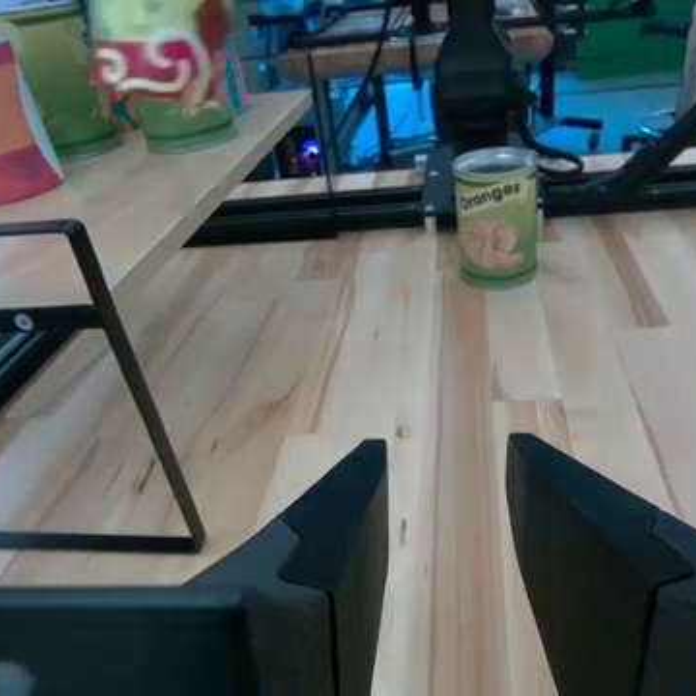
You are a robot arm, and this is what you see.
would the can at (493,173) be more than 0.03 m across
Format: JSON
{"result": true}
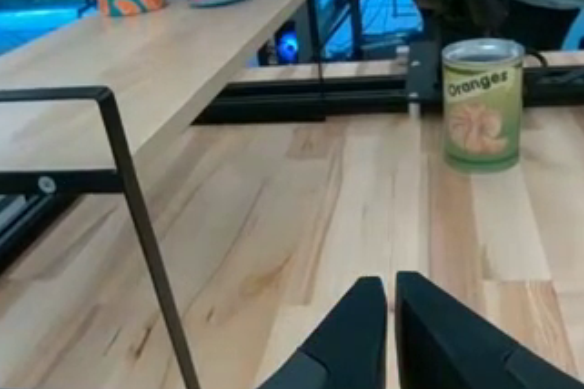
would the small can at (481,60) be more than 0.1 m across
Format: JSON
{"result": false}
